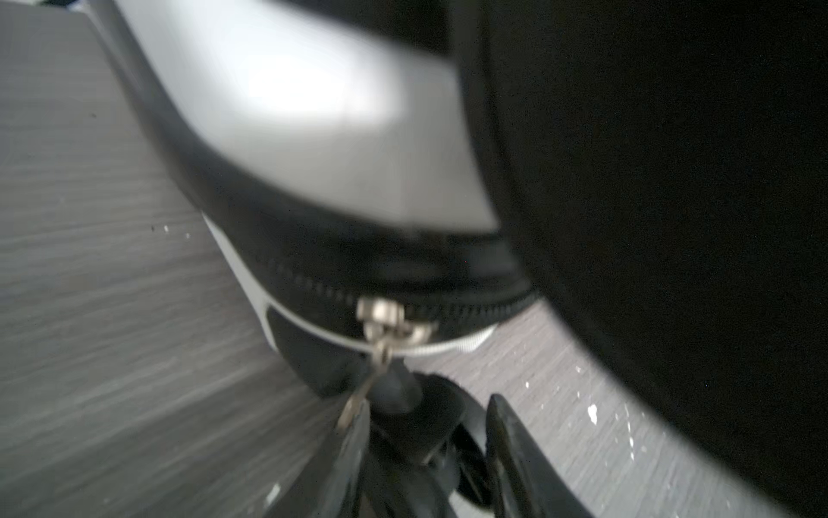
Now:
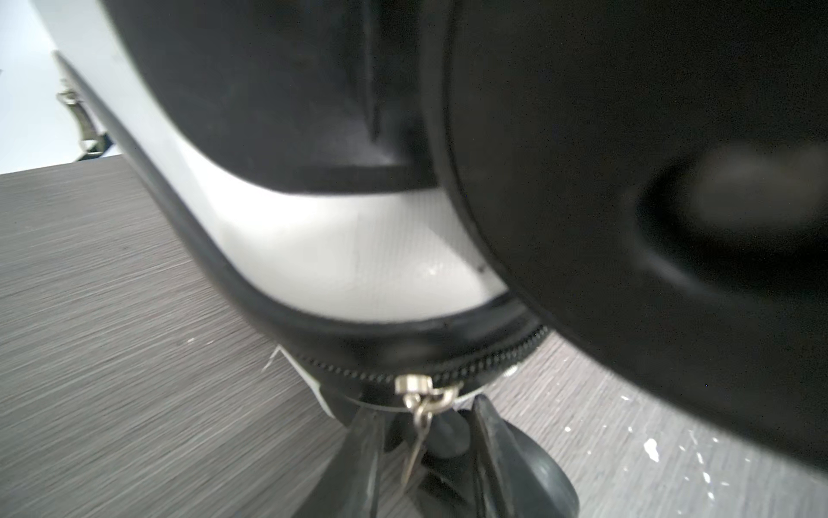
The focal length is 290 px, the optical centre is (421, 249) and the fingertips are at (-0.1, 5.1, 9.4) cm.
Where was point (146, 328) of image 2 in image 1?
[99, 206]
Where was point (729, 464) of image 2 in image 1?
[649, 435]
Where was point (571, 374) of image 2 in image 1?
[537, 340]
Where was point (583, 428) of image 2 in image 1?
[539, 387]
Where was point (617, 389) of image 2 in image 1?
[573, 361]
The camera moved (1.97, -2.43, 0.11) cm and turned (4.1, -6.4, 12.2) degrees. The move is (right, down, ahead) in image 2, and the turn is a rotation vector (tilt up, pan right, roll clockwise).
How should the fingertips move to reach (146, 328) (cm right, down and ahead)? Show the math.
Match in image 1: (99, 206)
Lens distortion: small, but non-square pixels can throw off triangulation
Depth: about 19.5 cm
Right of the camera: about -18.6 cm
Down from the camera: about 5.0 cm
From the fingertips = (right, down, depth) - fingertips = (-18.6, 5.0, 19.5) - (-0.1, 5.1, 9.4) = (-18.5, -0.1, 10.1) cm
If I closed now, would that point be between the fingertips? no
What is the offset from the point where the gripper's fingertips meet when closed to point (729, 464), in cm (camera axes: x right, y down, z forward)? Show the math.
Match in image 1: (649, 435)
Lens distortion: small
Corrected for the turn = (649, 435) rotated by (-4.1, 6.4, -12.2) degrees = (764, 423)
Parallax in y = 423 - 464 = -41 px
Pixels from centre = 423 - 249 = 174 px
Depth = (focal length * move down - pixels from centre * move ahead) / parallax = (290 * (-2.43) - 174 * 0.11) / (-41) = (-704.7 - 19.14) / (-41) = -723.84 / (-41) = 17.7 cm
Right of the camera: about 18.8 cm
Down from the camera: about 12.4 cm
From the fingertips = (right, down, depth) - fingertips = (18.8, 12.4, 17.7) - (-0.1, 5.1, 9.4) = (18.9, 7.3, 8.3) cm
If I closed now, would that point be between the fingertips? no
